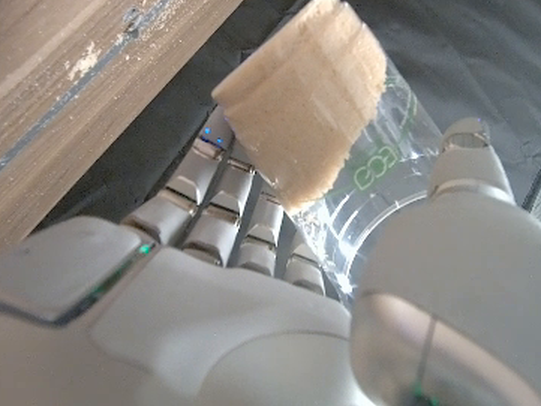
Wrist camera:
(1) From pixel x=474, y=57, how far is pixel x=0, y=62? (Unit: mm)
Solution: 973 mm.
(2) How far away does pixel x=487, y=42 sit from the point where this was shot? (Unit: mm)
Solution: 841 mm.
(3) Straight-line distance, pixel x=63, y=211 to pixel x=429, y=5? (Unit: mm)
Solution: 875 mm.
